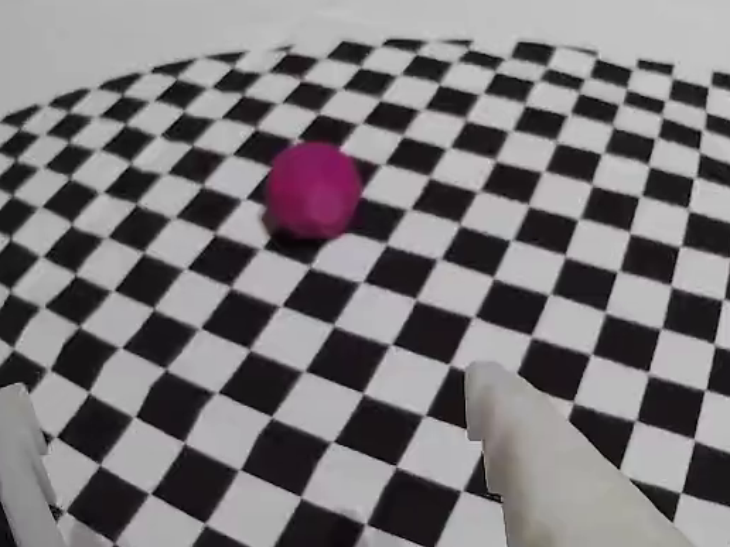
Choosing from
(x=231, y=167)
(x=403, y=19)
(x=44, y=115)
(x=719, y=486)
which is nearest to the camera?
(x=719, y=486)

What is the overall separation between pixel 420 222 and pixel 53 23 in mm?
291

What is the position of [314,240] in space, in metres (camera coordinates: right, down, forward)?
(-0.018, -0.012, 0.280)

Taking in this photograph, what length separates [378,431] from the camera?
0.733 ft

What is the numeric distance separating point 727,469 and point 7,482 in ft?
0.639

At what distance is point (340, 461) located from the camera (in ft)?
0.712

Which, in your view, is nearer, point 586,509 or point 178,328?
point 586,509

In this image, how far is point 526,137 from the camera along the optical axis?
12.33 inches

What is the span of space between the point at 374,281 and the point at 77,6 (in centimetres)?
30.8

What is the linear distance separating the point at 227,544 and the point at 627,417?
0.404 feet

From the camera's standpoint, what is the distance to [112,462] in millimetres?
219

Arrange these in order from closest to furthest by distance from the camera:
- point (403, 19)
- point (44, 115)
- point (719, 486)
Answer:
point (719, 486) < point (44, 115) < point (403, 19)

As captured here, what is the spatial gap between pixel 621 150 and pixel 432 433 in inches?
6.05

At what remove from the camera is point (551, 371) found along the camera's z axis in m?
0.234

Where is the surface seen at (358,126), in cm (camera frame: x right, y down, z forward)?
(-0.3, -6.2, 32.6)

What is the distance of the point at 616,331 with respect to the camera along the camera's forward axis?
0.243m

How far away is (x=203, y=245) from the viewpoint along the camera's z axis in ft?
0.923

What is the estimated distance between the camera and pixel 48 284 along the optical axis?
271mm

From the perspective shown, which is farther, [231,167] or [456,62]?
[456,62]

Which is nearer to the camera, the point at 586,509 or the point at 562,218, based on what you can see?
the point at 586,509

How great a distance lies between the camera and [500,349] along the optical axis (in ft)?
0.792

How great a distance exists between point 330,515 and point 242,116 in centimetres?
19.3

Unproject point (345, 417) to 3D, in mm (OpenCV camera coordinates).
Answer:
(-6, 43, 228)
